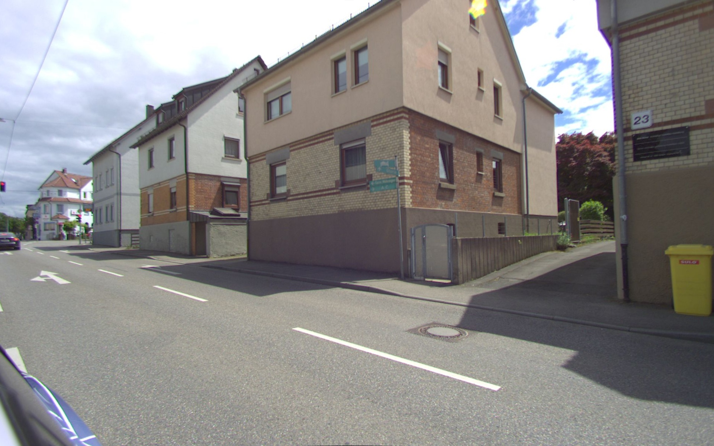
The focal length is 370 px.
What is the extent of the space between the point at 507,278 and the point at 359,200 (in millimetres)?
4821

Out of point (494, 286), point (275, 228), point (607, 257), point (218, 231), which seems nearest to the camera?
point (494, 286)

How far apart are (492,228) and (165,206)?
766 inches

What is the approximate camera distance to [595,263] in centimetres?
1041

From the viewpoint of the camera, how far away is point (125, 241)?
102 feet

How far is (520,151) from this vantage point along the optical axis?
16848 mm

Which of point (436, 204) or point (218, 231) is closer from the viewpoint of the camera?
point (436, 204)

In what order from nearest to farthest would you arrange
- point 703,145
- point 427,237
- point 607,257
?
point 703,145 < point 427,237 < point 607,257

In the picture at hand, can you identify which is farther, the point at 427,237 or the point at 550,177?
the point at 550,177

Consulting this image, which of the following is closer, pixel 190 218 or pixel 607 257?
pixel 607 257

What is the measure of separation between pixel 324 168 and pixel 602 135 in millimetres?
25836

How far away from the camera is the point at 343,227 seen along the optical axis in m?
12.1

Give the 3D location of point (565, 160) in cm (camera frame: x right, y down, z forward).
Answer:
(1556, -432, 2697)

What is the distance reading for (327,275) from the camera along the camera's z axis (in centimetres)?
1053

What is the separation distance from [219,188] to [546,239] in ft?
57.5

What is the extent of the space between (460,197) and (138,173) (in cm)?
2957

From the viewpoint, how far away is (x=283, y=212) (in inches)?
572

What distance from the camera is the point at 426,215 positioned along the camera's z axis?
11.1m

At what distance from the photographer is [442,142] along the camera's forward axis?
12.6m

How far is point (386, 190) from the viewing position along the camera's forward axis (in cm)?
1091

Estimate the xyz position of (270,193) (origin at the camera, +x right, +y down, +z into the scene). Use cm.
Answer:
(-335, -115, 1527)

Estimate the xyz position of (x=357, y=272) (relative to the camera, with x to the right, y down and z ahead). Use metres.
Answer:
(0.18, 1.47, 11.09)

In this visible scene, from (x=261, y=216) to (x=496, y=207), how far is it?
9634 mm
